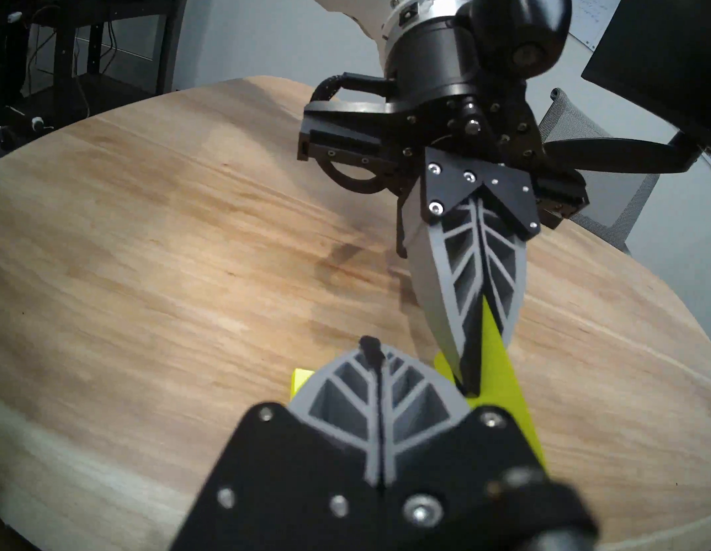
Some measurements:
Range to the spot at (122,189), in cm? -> 17.6 cm
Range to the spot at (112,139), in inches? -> 8.0 in
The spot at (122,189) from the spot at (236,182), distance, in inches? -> 2.9 in
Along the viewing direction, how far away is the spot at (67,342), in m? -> 0.112 m
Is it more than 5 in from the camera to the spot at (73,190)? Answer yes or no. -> yes
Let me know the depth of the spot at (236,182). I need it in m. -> 0.224 m
